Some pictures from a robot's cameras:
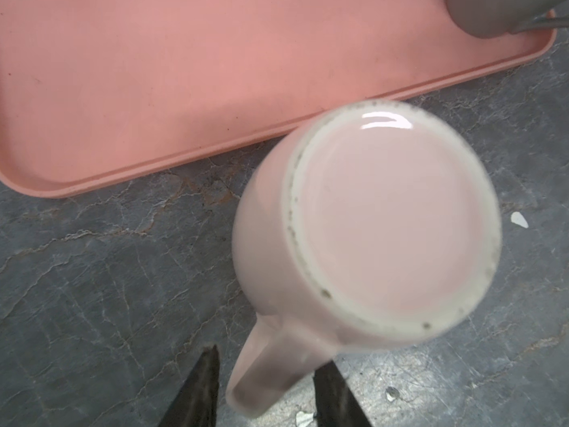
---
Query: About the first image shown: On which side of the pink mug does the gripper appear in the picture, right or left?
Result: Left
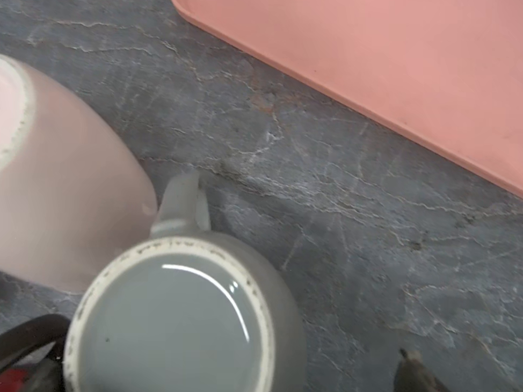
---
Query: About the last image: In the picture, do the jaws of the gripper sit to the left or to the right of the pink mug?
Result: Right
